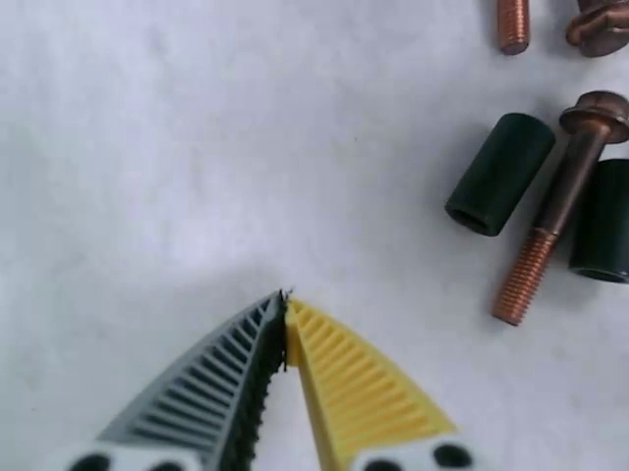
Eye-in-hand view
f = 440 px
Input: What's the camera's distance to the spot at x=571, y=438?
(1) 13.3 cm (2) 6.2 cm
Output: 1
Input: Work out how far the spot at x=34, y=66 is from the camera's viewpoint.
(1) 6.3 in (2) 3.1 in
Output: 1
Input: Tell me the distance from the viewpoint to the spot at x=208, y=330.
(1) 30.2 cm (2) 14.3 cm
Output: 2
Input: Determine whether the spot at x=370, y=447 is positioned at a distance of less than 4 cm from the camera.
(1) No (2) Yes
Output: 1
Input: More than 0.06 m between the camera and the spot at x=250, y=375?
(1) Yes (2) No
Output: 1
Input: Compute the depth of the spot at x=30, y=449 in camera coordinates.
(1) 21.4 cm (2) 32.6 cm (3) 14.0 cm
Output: 3
